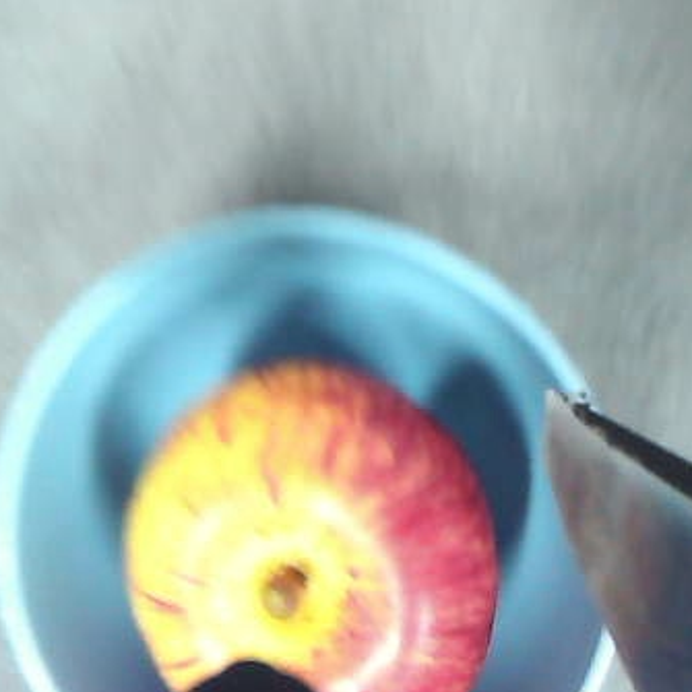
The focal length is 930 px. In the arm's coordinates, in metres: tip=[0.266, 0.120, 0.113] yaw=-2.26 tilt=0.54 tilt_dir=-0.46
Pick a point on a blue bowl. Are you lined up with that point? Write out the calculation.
Blue bowl: pixel (79, 472)
Spot straight below the gripper: (264, 413)
Gap right in the picture ≈ -0.044 m
Gap up in the picture ≈ -0.014 m
Picture right, in the arm's axes = (cos(yaw), sin(yaw)) = (cos(-2.26), sin(-2.26)) = (-0.636, -0.772)
Picture up, in the arm's axes = (-sin(yaw), cos(yaw)) = (0.772, -0.636)
Move = gap right * picture right + gap up * picture up = -0.044 * (-0.636, -0.772) + (-0.014) * (0.772, -0.636) = (0.017, 0.043) m
Goal = tip + move = (0.266, 0.120) + (0.017, 0.043) = (0.283, 0.163) m
Length of the move = sqrt(0.017^2 + 0.043^2) = 0.046 m
Lined up (within 0.02 m)? 0.046 >= 0.02, so no
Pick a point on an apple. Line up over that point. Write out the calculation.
Apple: pixel (315, 542)
Spot straight below the gripper: (264, 413)
Gap right in the picture ≈ 0.009 m
Gap up in the picture ≈ -0.022 m
Picture right, in the arm's axes = (cos(yaw), sin(yaw)) = (cos(-2.26), sin(-2.26)) = (-0.636, -0.772)
Picture up, in the arm's axes = (-sin(yaw), cos(yaw)) = (0.772, -0.636)
Move = gap right * picture right + gap up * picture up = 0.009 * (-0.636, -0.772) + (-0.022) * (0.772, -0.636) = (-0.023, 0.007) m
Goal = tip + move = (0.266, 0.120) + (-0.023, 0.007) = (0.243, 0.127) m
Length of the move = sqrt((-0.023)^2 + 0.007^2) = 0.024 m
Lined up before moving (within 0.02 m)? 0.024 >= 0.02, so no
